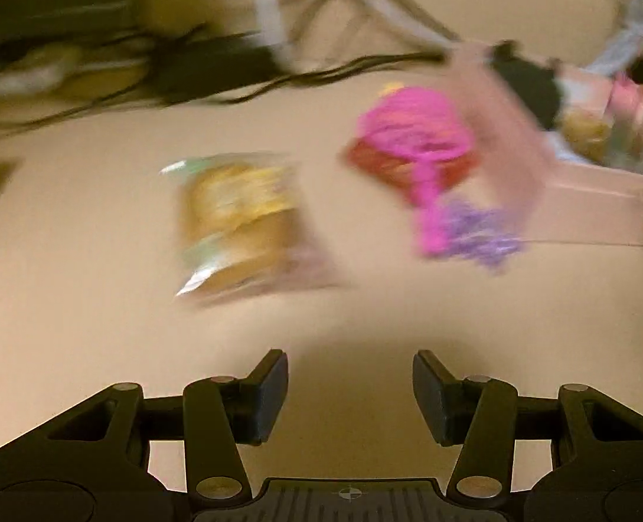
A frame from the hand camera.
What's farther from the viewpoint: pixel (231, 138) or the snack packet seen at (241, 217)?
pixel (231, 138)
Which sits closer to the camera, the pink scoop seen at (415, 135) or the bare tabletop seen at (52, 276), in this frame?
the bare tabletop
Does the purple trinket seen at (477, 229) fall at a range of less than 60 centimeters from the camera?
yes
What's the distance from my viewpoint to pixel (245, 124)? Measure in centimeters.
about 31.7 centimeters
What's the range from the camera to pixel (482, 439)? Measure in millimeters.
about 73 millimeters
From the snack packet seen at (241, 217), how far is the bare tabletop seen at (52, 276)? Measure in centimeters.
about 10.9 centimeters
